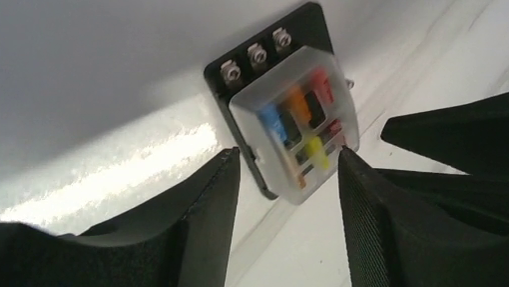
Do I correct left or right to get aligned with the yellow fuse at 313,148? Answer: Right.
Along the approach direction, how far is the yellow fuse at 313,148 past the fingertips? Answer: Approx. 20 mm.
